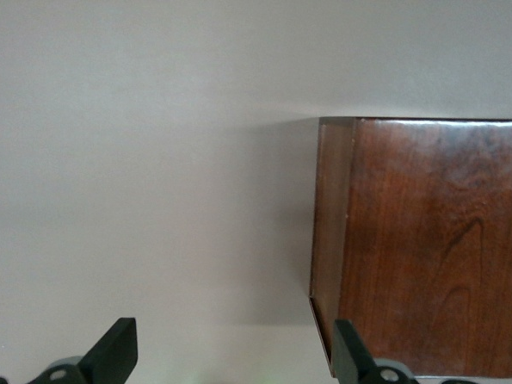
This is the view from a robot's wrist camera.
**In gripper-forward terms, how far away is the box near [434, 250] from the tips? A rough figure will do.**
24 centimetres

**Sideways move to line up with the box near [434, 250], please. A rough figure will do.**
23 centimetres right

